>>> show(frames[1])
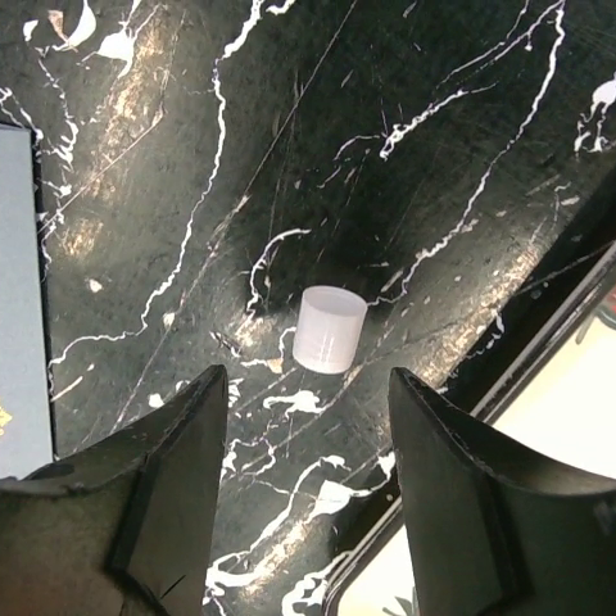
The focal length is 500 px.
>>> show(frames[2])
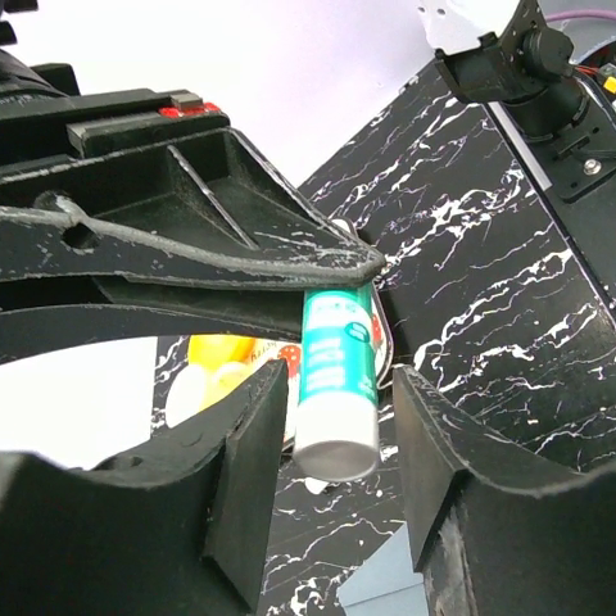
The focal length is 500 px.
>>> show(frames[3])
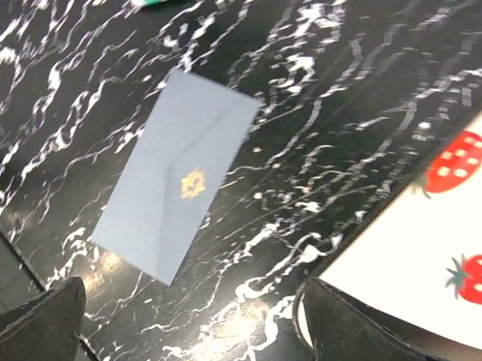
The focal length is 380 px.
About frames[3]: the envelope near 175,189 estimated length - 22 centimeters
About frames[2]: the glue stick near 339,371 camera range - 12 centimeters
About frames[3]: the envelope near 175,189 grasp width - 11 centimeters
